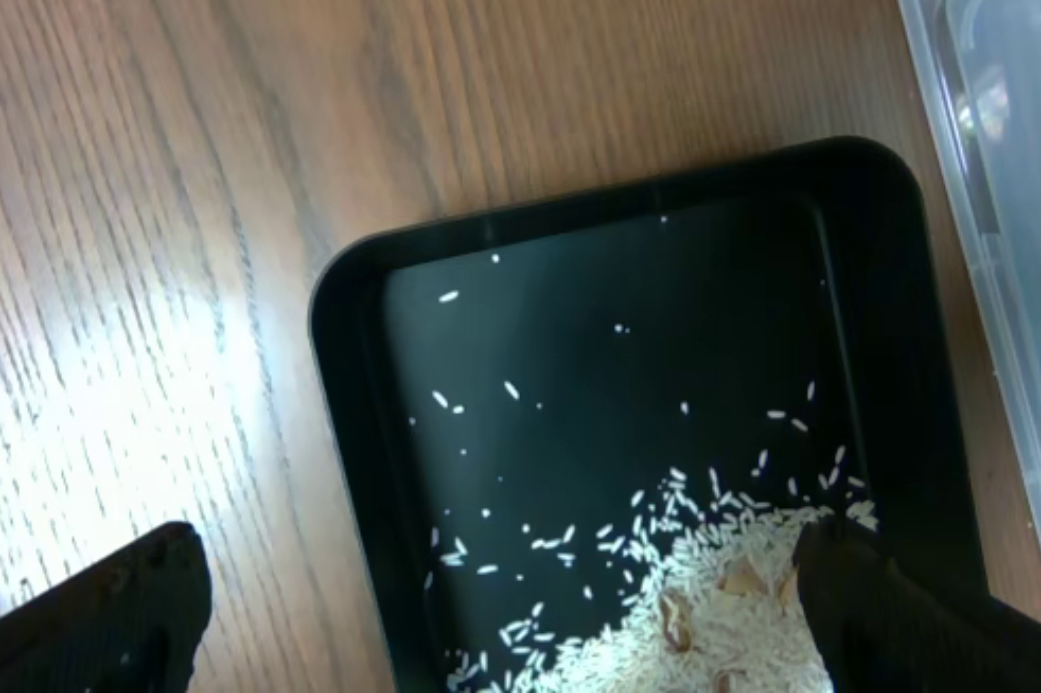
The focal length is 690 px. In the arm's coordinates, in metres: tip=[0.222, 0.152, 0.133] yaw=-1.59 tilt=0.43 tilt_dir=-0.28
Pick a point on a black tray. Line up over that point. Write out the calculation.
Black tray: pixel (755, 259)
Going straight down, the gripper lands at: (447, 393)
Offset right in the picture ≈ 0.109 m
Offset up in the picture ≈ 0.048 m
Picture right, in the arm's axes = (cos(yaw), sin(yaw)) = (cos(-1.59), sin(-1.59)) = (-0.019, -1.000)
Picture up, in the arm's axes = (-sin(yaw), cos(yaw)) = (1.000, -0.019)
Move = offset right × picture right + offset up × picture up = 0.109 × (-0.019, -1.000) + 0.048 × (1.000, -0.019) = (0.046, -0.110) m
Target = tip + move = (0.222, 0.152) + (0.046, -0.110) = (0.268, 0.042) m
Distance to move = √(0.046² + (-0.110)²) = 0.119 m
Lined up before moving (within 0.02 m)? 0.119 ≥ 0.02, so no
